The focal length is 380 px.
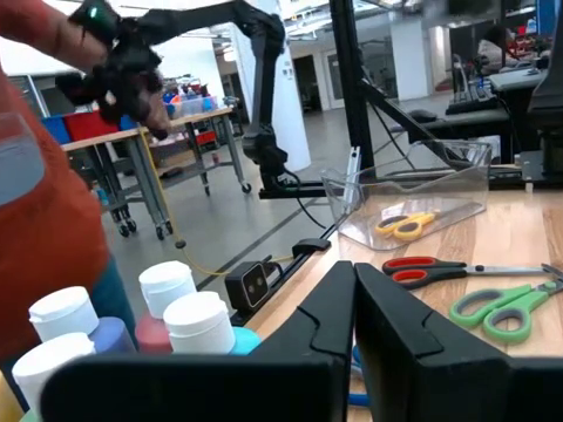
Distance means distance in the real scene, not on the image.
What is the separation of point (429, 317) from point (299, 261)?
527 millimetres

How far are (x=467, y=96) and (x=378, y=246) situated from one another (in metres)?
1.016

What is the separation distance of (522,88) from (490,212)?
64.9 cm

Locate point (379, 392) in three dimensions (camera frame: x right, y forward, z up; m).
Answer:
(0.020, 0.075, -0.036)

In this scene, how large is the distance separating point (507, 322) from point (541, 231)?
0.732 feet

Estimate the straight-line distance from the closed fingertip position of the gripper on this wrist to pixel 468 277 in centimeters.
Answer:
39.6

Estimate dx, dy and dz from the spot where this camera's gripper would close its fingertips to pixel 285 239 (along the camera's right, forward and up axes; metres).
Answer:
(0.015, 2.554, -0.180)

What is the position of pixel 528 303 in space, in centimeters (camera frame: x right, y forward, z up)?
(24.9, 36.0, -9.3)

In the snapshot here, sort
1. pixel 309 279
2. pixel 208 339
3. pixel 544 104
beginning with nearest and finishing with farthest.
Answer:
pixel 208 339 < pixel 309 279 < pixel 544 104

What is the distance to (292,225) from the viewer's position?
9.497 feet

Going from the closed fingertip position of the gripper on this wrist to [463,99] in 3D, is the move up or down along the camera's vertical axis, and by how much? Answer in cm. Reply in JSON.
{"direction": "up", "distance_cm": 41.7}

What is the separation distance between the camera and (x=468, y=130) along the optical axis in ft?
3.725

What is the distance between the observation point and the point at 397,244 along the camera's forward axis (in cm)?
55.8

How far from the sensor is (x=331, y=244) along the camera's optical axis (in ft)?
2.036

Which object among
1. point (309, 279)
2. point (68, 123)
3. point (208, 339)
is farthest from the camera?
point (68, 123)

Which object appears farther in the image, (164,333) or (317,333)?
(164,333)

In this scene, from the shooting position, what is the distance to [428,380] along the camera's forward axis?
0.164 feet

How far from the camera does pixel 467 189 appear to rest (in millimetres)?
592

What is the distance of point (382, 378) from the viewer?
2.82 inches

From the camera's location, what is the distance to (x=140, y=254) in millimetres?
2876

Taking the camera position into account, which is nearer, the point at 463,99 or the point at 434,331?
the point at 434,331

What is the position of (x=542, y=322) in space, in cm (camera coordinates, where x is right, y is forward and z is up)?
(24.9, 33.9, -10.7)

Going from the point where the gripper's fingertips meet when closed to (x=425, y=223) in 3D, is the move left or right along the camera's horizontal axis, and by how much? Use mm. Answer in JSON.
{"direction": "right", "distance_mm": 202}

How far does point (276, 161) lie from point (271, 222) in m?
2.075

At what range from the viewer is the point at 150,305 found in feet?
0.706

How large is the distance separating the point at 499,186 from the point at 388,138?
0.802 feet

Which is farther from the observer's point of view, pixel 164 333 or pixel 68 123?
pixel 68 123
